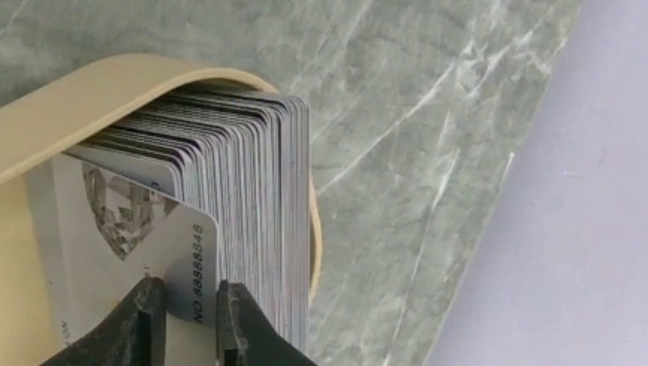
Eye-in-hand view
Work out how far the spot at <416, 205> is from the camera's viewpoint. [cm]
about 32 centimetres
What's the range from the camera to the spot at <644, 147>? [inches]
about 16 inches
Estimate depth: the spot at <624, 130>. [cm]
about 41 centimetres
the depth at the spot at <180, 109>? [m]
about 0.16 metres
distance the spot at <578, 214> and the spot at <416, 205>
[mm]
about 135 millimetres
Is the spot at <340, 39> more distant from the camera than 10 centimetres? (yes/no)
yes
